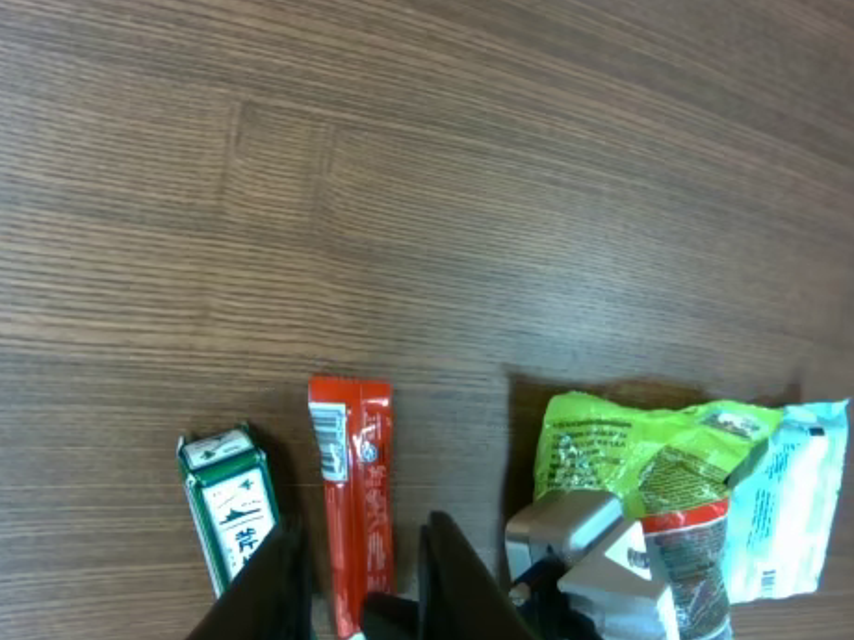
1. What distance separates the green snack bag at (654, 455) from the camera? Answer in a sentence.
The camera is 0.308m from the green snack bag at (654, 455).
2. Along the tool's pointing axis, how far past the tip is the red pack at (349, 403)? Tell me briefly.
0.127m along the approach axis.
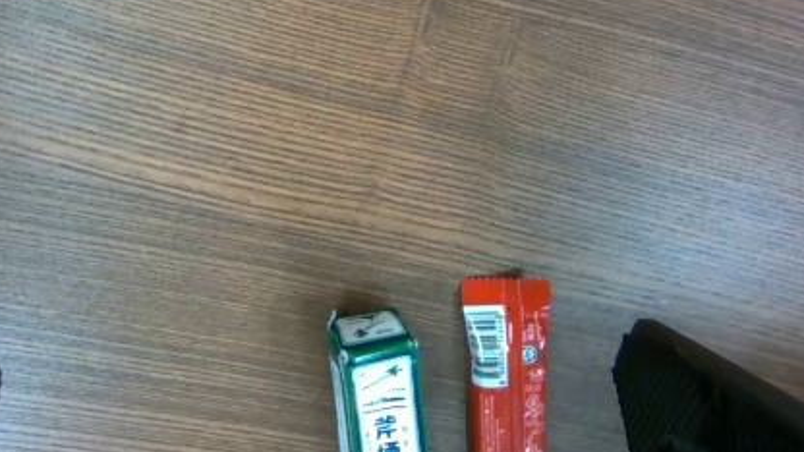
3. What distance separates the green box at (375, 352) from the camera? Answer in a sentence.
The camera is 0.222m from the green box at (375, 352).
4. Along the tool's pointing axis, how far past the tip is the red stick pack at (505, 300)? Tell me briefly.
0.123m along the approach axis.
